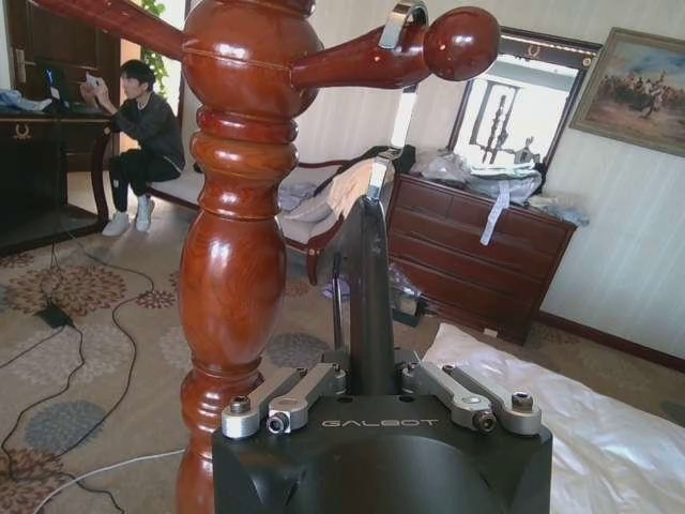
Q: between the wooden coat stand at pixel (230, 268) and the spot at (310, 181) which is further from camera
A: The spot at (310, 181).
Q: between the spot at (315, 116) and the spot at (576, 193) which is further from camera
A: The spot at (315, 116).
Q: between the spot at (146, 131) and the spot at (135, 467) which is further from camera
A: The spot at (146, 131).
